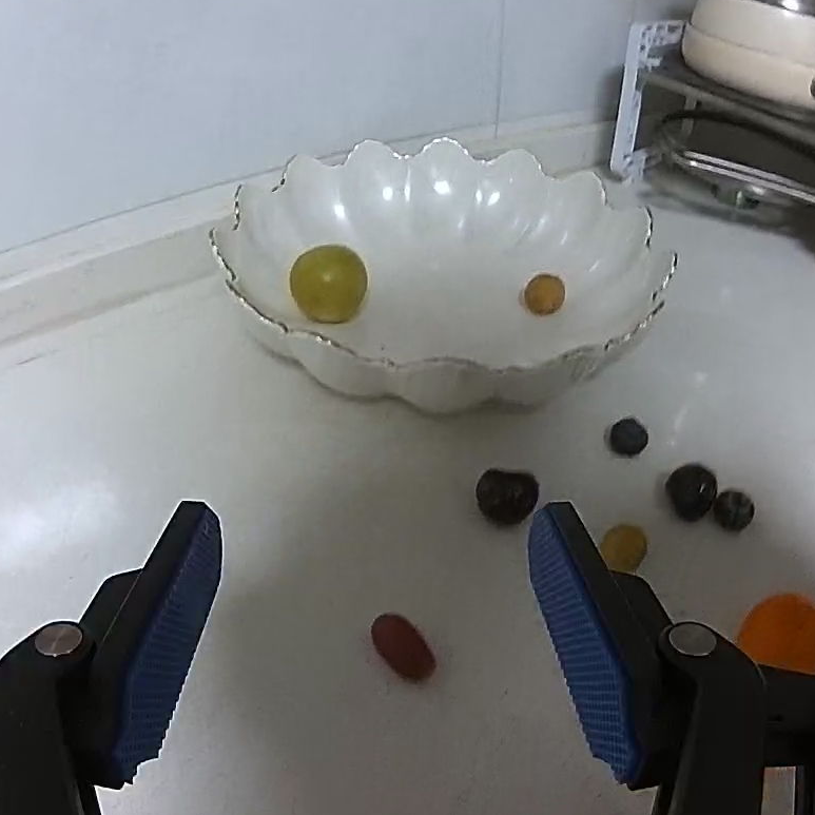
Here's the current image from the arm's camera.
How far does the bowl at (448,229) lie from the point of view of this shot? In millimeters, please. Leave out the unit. 499
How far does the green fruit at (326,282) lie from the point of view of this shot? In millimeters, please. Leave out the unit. 392
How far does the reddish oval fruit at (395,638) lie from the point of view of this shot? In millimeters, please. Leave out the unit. 241
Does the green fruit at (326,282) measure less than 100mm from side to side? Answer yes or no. Yes
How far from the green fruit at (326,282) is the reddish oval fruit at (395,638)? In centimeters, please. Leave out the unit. 22.0
